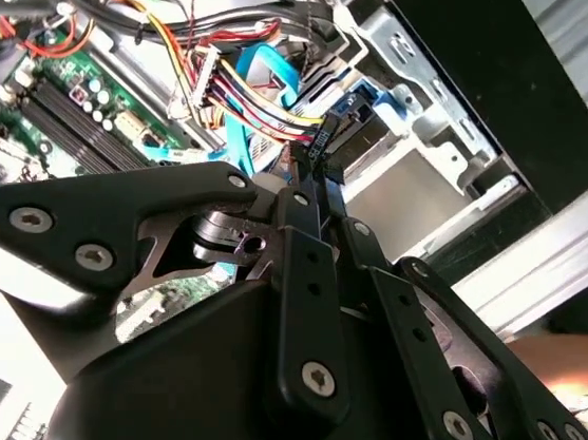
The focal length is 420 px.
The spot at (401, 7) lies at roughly 0.150 meters from the camera.
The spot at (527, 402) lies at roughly 0.087 meters from the camera.
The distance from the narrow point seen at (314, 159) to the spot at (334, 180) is 0.013 meters.
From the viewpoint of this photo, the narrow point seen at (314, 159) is 0.157 meters away.
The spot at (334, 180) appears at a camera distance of 0.151 meters.
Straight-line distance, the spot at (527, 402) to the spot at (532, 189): 0.125 meters.
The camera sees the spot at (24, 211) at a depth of 0.070 meters.
